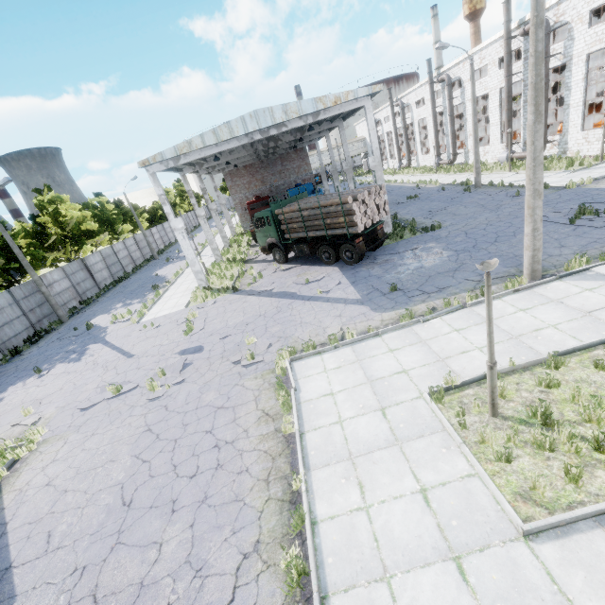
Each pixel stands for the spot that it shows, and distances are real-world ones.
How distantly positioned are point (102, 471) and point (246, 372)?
4473 mm

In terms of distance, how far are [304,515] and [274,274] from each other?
593 inches

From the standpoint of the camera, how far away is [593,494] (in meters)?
4.49

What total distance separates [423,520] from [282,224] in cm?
1669

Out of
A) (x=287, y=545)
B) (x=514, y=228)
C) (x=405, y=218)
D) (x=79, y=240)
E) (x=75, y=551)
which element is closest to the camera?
(x=287, y=545)

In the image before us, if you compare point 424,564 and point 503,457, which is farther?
point 503,457

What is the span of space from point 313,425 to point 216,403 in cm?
336

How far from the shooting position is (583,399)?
5.52 m

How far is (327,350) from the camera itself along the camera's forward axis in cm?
980

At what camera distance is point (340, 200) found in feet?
47.9

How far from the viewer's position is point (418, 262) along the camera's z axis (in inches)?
563

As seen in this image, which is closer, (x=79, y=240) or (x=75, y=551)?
(x=75, y=551)

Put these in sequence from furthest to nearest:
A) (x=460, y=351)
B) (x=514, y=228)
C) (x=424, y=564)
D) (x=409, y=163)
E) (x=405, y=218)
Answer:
1. (x=409, y=163)
2. (x=405, y=218)
3. (x=514, y=228)
4. (x=460, y=351)
5. (x=424, y=564)

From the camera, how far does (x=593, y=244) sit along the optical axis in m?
11.1

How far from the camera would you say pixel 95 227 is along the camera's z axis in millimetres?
34375

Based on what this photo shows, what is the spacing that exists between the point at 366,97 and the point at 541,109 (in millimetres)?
11422

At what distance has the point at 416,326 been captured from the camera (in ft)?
31.7

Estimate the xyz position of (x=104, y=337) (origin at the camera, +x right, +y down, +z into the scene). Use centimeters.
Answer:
(-1147, 205, 1752)

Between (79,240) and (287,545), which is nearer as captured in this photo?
(287,545)

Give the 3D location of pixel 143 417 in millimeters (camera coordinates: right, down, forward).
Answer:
(-4982, 3592, 9461)

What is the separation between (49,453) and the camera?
9180 mm

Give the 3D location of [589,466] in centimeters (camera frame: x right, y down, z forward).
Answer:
(458, 262, 483)

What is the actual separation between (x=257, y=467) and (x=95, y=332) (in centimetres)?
1745
